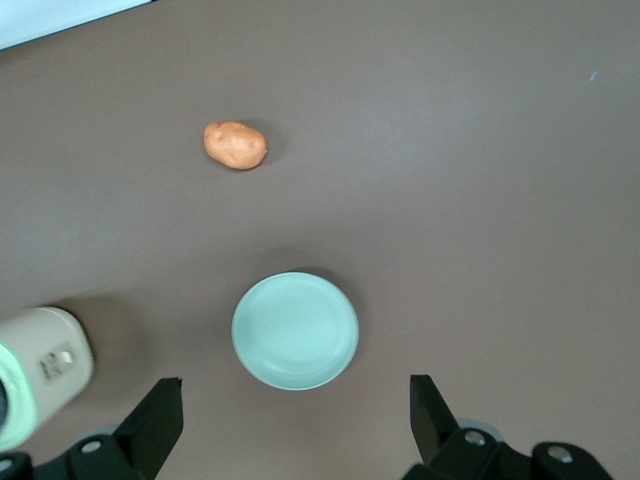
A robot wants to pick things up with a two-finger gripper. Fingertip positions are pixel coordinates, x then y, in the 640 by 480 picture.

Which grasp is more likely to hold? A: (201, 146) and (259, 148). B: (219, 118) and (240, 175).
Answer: B

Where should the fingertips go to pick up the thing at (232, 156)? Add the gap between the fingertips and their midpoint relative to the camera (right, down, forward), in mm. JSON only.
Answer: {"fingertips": [[236, 175], [238, 116]], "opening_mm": 87, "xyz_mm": [-131, -142, 578]}

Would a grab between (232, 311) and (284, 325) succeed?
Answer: Yes

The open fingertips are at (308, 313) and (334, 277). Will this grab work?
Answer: Yes

